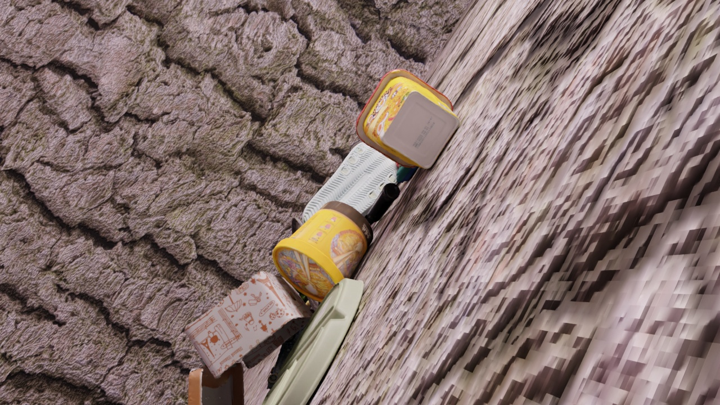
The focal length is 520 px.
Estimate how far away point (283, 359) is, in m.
0.81
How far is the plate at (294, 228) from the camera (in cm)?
93.4
